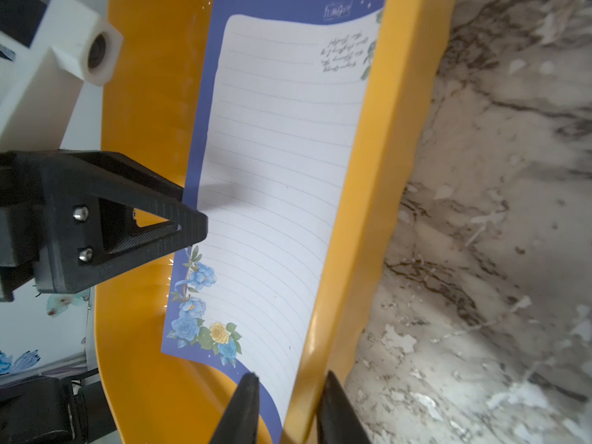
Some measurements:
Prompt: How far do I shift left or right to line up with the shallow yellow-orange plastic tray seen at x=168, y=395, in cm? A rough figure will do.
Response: left 10 centimetres

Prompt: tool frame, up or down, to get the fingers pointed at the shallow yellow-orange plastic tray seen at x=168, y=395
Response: down

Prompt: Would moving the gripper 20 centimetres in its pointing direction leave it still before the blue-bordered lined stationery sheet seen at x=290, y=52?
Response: nope

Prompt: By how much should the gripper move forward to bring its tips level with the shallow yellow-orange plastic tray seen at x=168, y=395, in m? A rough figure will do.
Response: approx. 0.09 metres

